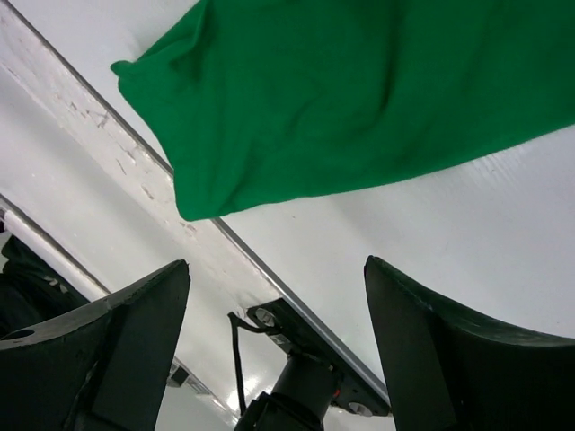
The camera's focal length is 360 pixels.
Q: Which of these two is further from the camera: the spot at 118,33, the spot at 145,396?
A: The spot at 118,33
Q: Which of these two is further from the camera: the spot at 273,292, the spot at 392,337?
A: The spot at 273,292
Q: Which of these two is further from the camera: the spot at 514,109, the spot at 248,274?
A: The spot at 248,274
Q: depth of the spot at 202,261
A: Roughly 40.8 centimetres
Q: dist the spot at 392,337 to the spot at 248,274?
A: Roughly 27.4 centimetres
